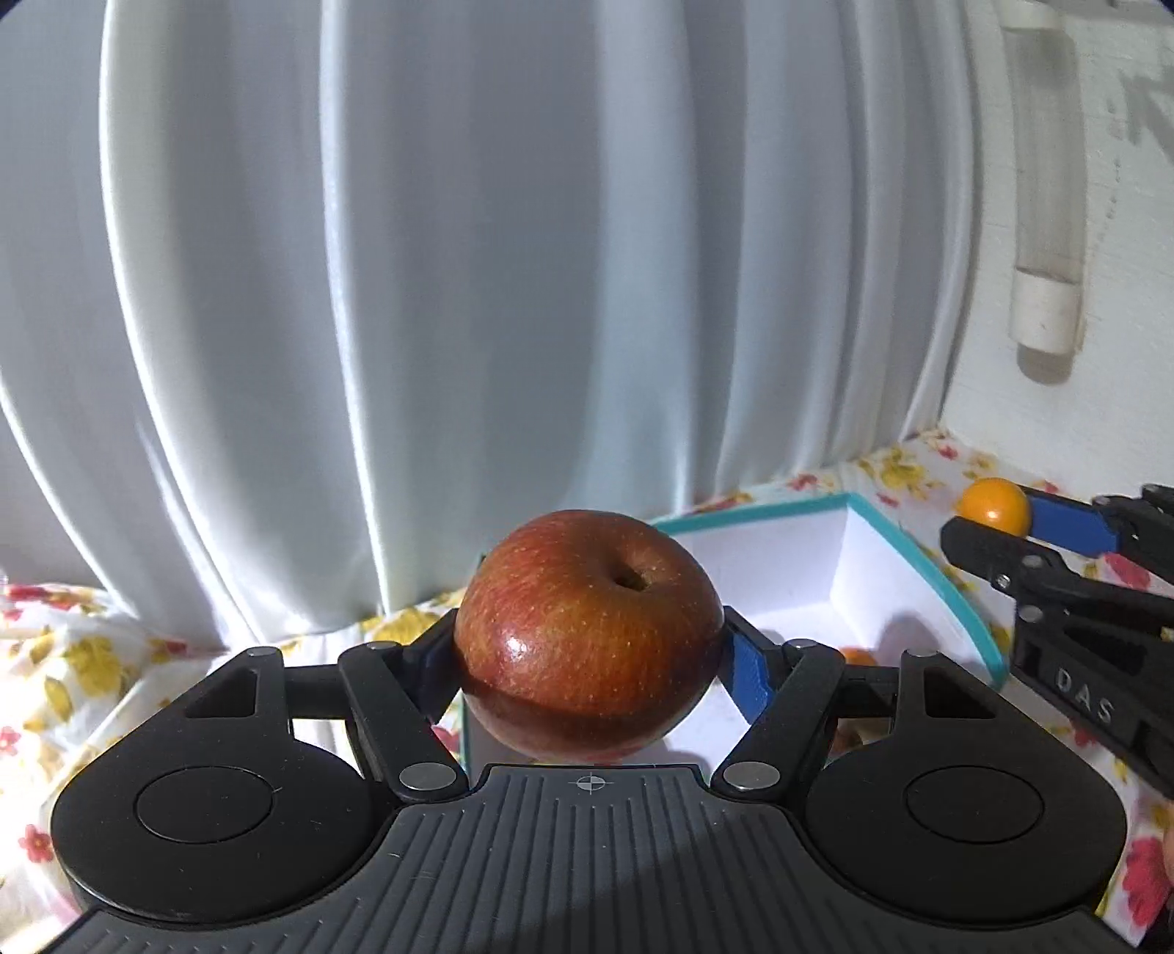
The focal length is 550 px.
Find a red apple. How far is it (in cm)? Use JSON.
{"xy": [588, 632], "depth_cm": 10.1}
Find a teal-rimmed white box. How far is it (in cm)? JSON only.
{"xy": [921, 566], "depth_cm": 30.5}
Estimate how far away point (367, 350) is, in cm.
34.5
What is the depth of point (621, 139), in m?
0.360
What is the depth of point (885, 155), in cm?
41.2
